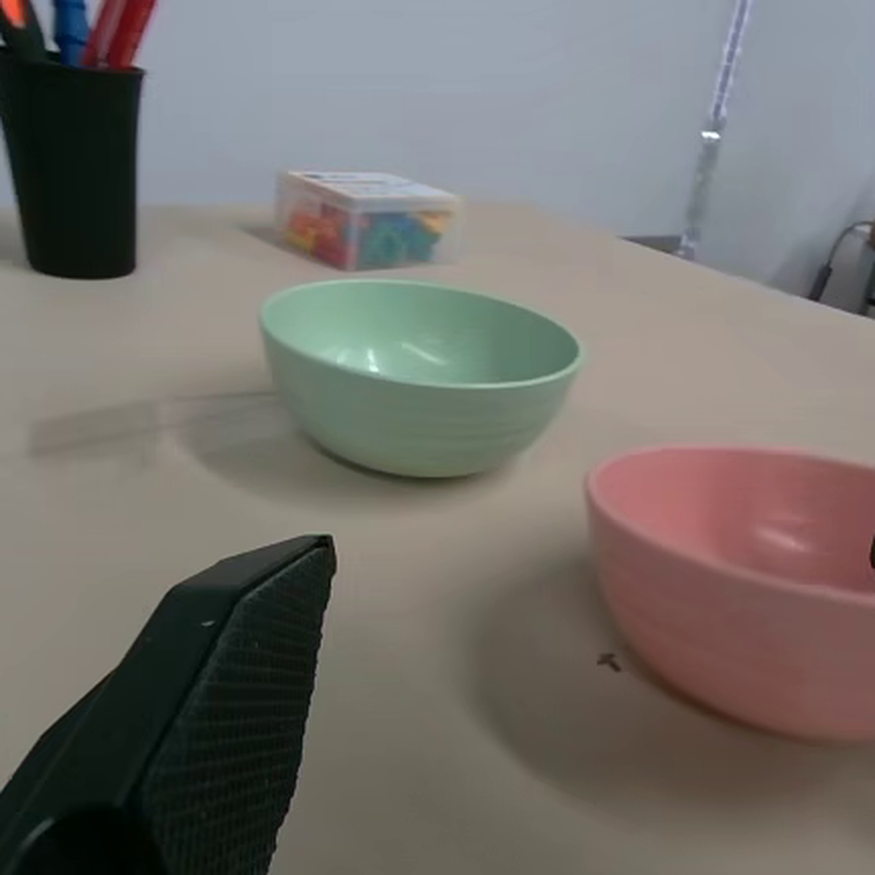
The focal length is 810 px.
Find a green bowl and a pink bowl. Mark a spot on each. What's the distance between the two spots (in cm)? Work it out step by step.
Green bowl: pixel (372, 350), depth: about 38.7 cm
Pink bowl: pixel (742, 547), depth: about 28.7 cm
Difference across the image: about 17.4 cm
Depth difference = 38.7 - 28.7 = 10.0 cm
Straight-line distance = sqrt(difference across the image^2 + depth difference^2) = sqrt(17.4^2 + 10.0^2) = 20.1 cm
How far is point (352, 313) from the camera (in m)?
0.37
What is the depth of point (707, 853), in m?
0.19
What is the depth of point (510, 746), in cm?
20.9
